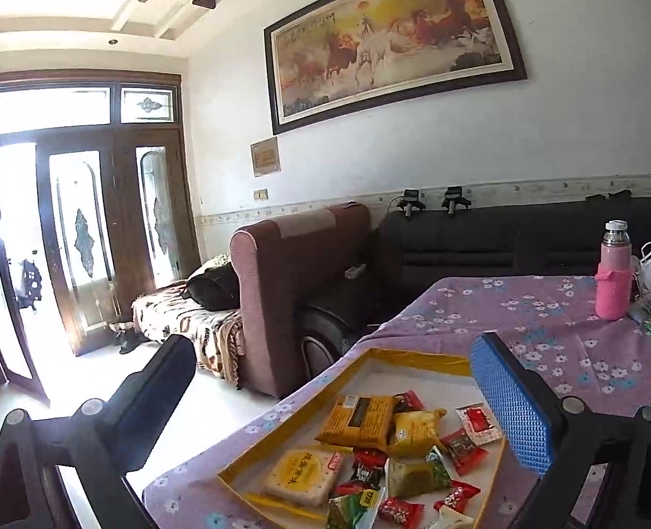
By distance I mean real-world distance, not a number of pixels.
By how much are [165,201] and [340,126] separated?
6.695 ft

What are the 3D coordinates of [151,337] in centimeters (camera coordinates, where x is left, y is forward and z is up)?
(139.9, 233.5, -61.1)

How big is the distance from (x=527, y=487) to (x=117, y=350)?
3028 mm

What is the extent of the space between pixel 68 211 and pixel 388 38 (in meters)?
2.96

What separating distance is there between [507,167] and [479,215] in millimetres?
348

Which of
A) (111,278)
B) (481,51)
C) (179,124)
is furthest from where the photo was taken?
(179,124)

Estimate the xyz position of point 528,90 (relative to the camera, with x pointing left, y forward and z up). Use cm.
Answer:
(-115.0, 139.1, 96.2)

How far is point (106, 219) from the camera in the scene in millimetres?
2549

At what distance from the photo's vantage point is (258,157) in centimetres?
268.2

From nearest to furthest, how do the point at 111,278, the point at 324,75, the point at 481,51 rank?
the point at 481,51, the point at 324,75, the point at 111,278

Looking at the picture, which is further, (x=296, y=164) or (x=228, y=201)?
(x=228, y=201)

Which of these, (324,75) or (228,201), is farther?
(228,201)

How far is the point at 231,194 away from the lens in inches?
118.44

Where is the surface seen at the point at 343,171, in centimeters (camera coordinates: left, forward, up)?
(-12.8, 223.8, 65.2)

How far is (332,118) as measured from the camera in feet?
7.13

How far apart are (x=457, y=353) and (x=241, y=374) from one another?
1.50m

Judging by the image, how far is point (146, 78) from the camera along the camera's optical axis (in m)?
2.69

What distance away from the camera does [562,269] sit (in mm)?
1272

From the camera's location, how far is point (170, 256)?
124.81 inches

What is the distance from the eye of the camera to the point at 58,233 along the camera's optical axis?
2.16 meters

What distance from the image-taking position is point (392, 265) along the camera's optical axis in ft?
5.98

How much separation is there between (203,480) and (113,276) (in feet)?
9.88

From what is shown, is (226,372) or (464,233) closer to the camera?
(464,233)
